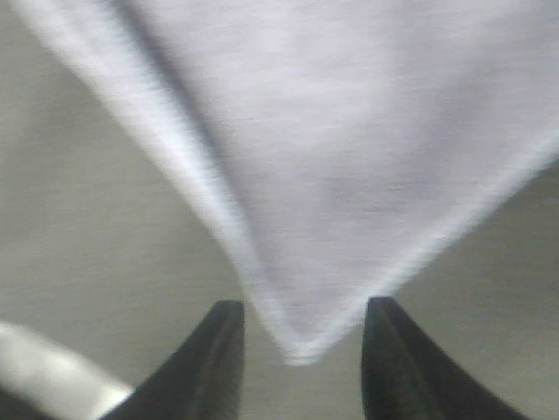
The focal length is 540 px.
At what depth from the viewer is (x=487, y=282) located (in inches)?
6.94

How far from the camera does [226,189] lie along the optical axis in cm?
17.1

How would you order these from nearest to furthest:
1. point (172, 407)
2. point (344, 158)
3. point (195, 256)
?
point (172, 407) < point (344, 158) < point (195, 256)

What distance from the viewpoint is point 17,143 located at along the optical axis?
173mm

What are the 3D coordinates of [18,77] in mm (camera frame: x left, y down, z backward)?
(76, -39, -163)

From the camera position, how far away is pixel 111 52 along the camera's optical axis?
6.17 inches

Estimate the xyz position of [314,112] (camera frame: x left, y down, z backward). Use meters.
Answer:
(-0.010, -0.028, -0.157)

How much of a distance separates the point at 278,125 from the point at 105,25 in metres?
0.055

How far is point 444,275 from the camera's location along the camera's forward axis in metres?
0.177

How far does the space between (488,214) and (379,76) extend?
0.182 ft

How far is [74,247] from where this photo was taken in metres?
0.187

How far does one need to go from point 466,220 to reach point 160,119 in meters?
0.099

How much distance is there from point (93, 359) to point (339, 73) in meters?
0.140

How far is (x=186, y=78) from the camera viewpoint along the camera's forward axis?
0.516 feet

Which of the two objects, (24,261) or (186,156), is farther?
(24,261)

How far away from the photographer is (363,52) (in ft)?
0.486

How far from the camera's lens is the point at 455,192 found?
163 millimetres

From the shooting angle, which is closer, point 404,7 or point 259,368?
point 404,7

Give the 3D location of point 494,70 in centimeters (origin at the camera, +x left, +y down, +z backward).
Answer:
(-5.9, -3.8, -14.6)

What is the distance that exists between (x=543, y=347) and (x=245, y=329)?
103 mm

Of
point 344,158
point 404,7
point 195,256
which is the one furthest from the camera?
point 195,256

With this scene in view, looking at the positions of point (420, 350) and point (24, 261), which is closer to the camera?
point (420, 350)

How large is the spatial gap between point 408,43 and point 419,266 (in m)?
0.071
